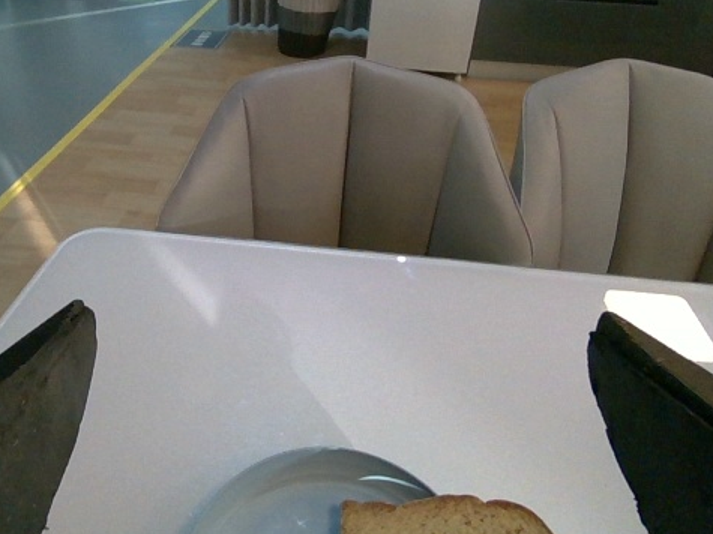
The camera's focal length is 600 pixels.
<question>How far the fingers are from the plate @ x=255, y=507, in inches? Return JSON.</question>
<answer>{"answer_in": 15.0}</answer>
